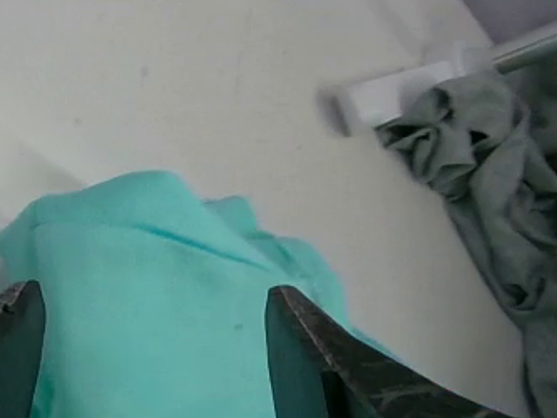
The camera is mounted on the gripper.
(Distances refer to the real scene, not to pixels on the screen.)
direct distance pixel (15, 76)–pixel (64, 375) = 141 mm.
direct distance pixel (556, 291)–pixel (263, 176) = 295 mm.
direct distance pixel (419, 127)–pixel (295, 320) = 367 mm.
proximity winner pixel (263, 176) vs pixel (419, 127) = Pixel (263, 176).
distant one of pixel (333, 358), pixel (64, 375) = Pixel (64, 375).
pixel (295, 320) distance from lens = 119 mm.
depth reading for pixel (15, 76) = 257 mm.
pixel (556, 291) distance from viewpoint = 539 mm.
